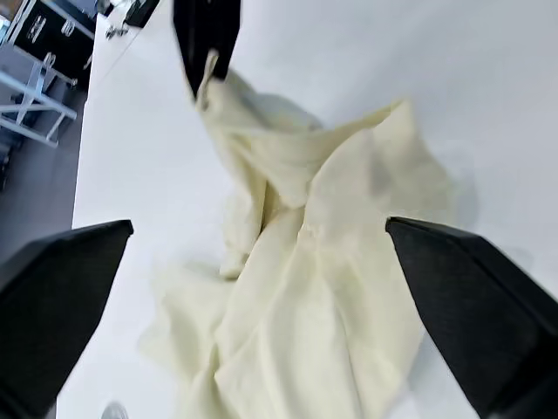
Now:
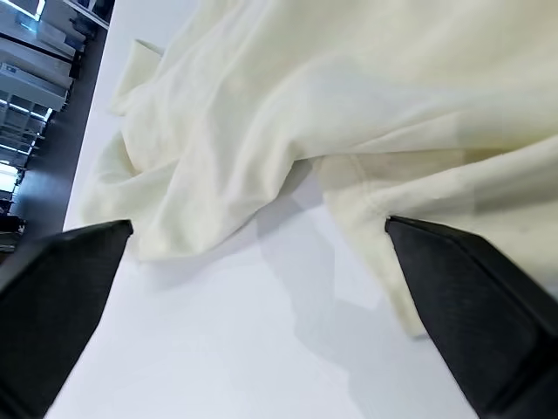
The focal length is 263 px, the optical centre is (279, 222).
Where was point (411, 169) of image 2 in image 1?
hidden
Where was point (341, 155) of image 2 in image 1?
hidden
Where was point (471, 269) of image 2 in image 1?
on the gripper
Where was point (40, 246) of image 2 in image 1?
on the gripper
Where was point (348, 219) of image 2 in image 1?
hidden
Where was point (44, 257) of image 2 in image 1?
on the gripper
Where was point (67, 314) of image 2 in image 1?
on the gripper
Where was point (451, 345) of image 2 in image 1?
on the gripper
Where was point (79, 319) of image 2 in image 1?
on the gripper
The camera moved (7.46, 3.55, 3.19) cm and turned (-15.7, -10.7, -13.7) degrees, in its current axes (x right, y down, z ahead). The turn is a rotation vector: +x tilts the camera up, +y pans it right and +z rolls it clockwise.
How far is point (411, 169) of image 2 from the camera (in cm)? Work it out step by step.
In image 1: hidden, so can't triangulate
Depth by eye ≈ 10.0 cm
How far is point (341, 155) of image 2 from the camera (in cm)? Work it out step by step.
In image 1: hidden, so can't triangulate
Depth by eye ≈ 11.3 cm
